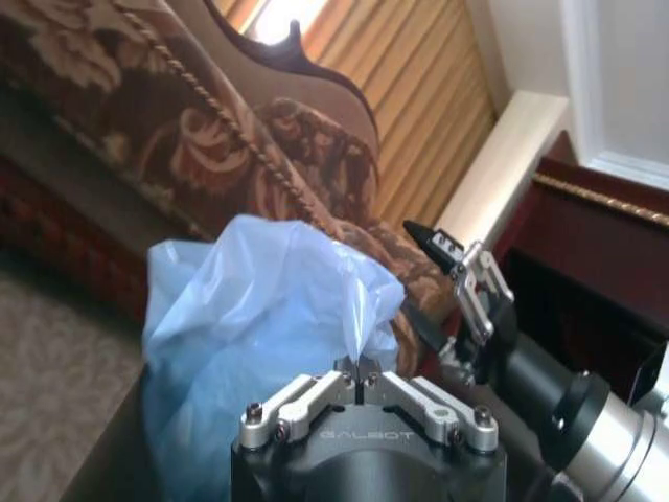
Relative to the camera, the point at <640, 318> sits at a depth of 21.2 inches.
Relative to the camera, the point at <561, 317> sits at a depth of 25.6 inches.
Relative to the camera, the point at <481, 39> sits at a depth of 114.9 inches.
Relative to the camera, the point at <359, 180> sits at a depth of 67.3 inches.
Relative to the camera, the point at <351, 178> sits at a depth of 65.7 inches.
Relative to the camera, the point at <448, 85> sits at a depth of 118.5 inches.
